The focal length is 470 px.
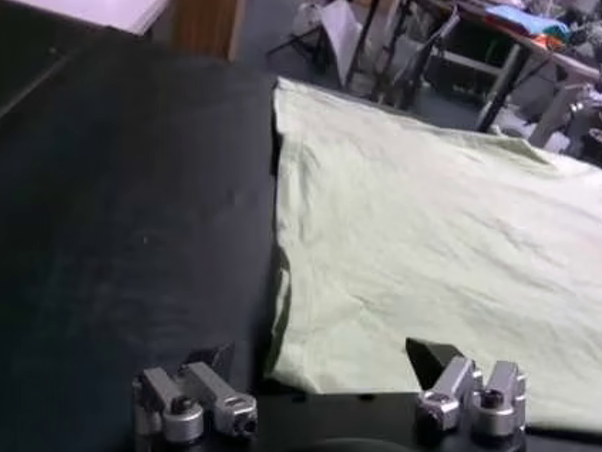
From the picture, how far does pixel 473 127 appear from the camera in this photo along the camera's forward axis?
3.355 meters

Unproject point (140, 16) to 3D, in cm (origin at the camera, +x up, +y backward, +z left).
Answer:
(30.1, -67.9, 23.2)

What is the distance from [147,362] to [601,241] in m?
0.485

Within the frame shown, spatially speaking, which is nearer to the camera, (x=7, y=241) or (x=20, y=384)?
(x=20, y=384)

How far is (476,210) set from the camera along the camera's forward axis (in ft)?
1.529

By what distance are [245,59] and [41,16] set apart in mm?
2739

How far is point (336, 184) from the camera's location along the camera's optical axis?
419 millimetres

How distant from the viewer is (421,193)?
18.16 inches

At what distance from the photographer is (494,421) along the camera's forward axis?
0.153 m

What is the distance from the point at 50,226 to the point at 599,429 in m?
0.352

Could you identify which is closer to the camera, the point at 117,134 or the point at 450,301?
the point at 450,301

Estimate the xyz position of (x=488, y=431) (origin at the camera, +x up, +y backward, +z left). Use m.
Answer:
(-0.068, -0.153, -0.063)

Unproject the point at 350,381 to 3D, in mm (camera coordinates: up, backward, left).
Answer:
(-83, -248, -27)

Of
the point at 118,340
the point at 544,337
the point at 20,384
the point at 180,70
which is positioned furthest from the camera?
the point at 180,70

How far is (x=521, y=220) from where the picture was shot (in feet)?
1.571

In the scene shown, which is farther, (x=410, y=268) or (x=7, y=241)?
(x=410, y=268)

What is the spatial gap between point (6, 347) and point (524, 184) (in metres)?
0.546

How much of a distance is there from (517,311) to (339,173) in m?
0.193

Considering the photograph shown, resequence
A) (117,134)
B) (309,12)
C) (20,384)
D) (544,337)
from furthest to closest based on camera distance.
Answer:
(309,12), (117,134), (544,337), (20,384)

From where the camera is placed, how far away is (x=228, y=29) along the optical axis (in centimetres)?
100.2

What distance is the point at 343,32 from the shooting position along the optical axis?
3.180 metres

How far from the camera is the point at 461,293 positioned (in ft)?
1.113

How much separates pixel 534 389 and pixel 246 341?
7.13 inches
